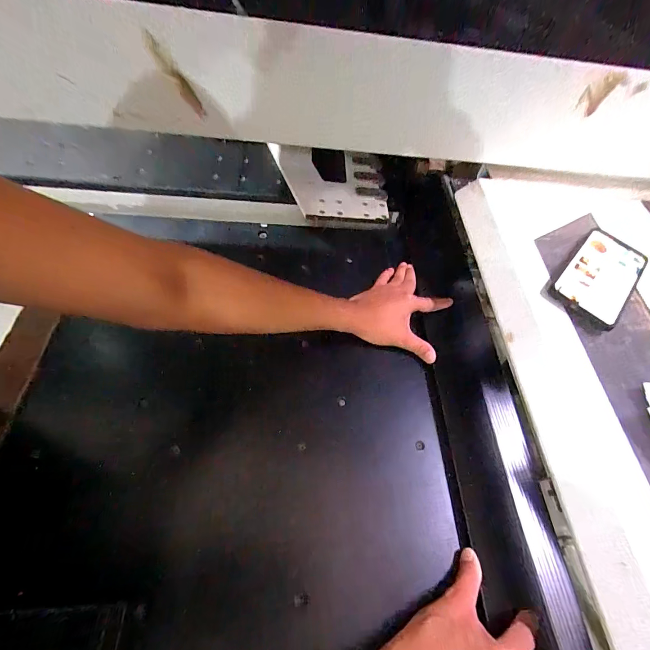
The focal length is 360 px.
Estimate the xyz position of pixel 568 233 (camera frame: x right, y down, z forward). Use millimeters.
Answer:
(356, -133, 506)

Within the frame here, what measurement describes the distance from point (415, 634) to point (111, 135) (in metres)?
0.931

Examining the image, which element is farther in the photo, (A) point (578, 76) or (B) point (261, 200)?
(B) point (261, 200)

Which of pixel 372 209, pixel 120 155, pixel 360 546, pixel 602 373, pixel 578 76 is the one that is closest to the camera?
pixel 602 373

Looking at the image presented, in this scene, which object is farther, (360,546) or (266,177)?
(266,177)

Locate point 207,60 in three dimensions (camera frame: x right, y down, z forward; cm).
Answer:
(-13.0, -29.5, 41.1)

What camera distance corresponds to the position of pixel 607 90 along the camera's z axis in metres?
0.467

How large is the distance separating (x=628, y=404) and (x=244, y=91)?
0.559 metres

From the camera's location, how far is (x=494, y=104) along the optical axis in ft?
1.650

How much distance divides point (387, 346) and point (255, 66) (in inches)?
14.15

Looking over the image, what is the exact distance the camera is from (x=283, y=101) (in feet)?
1.445

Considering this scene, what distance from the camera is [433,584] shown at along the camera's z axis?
1.212ft

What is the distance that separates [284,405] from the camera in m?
0.487

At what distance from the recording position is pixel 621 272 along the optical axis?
0.456 m

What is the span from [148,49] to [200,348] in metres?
0.338

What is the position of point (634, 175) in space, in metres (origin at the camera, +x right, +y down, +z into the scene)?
(0.538, -0.260, 0.601)

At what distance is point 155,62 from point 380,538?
607 millimetres

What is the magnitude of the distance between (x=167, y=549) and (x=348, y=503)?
8.57 inches

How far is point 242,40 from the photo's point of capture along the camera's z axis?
34.1 cm

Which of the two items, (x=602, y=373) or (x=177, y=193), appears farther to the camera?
(x=177, y=193)

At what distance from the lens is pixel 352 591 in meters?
0.398

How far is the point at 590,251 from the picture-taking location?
18.40 inches

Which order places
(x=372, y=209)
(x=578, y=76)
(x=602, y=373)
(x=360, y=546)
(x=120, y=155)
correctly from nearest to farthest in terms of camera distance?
(x=602, y=373) → (x=360, y=546) → (x=578, y=76) → (x=372, y=209) → (x=120, y=155)
